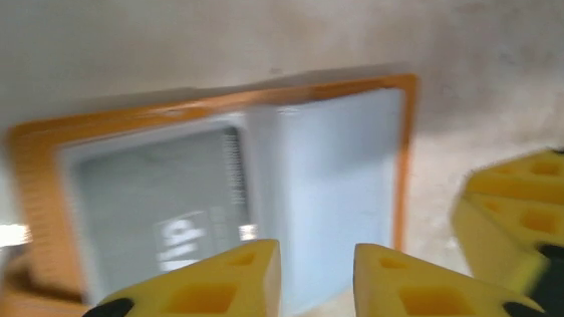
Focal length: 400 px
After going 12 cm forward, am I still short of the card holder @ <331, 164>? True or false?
false
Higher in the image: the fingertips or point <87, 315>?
the fingertips
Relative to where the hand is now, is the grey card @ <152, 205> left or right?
left
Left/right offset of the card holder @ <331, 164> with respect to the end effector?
0.6 cm to the right
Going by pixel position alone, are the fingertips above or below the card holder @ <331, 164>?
below
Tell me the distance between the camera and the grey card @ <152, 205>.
13.0 cm
